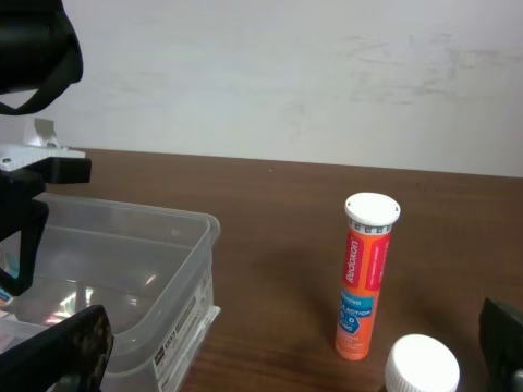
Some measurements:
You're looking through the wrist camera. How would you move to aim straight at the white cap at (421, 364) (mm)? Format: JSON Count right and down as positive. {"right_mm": 60, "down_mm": 58}
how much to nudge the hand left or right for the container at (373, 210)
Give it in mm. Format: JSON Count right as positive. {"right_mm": 56}
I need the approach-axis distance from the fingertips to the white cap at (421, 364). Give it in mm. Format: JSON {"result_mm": 36}
